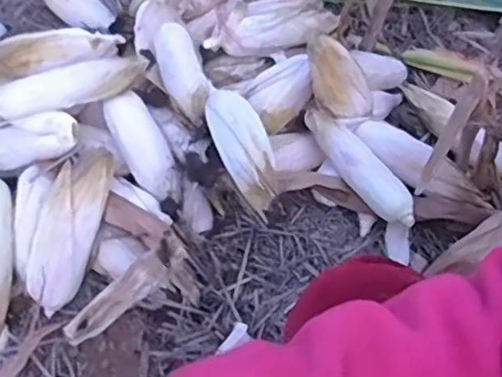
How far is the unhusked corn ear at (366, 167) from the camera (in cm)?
89.0
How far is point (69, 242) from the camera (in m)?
0.800
